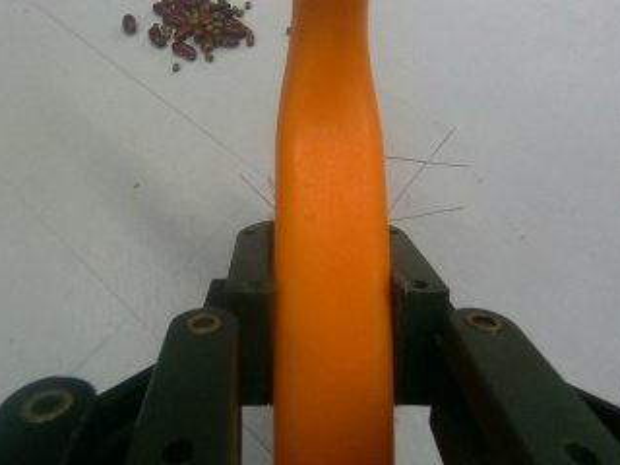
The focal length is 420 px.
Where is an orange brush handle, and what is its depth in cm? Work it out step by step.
Position in the image: (334, 326)
Endpoints: (276, 232), (388, 232)
Size in pixels = 388 - 276 = 112 px
Physical size ~ 2.2 cm
Distance from the camera = focal length * physical size / size in pixels = 420 * 2.2 / 112 = 8.3 cm
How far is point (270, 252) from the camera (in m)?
0.093
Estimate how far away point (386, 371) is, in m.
0.076
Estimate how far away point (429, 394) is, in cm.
7.9
